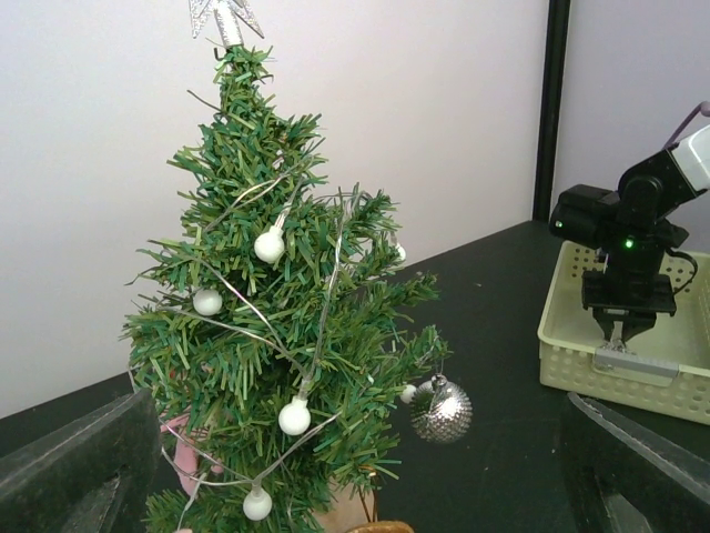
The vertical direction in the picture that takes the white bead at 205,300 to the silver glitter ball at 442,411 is down.
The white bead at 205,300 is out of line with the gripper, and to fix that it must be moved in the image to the right.
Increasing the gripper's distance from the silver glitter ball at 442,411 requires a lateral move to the left.
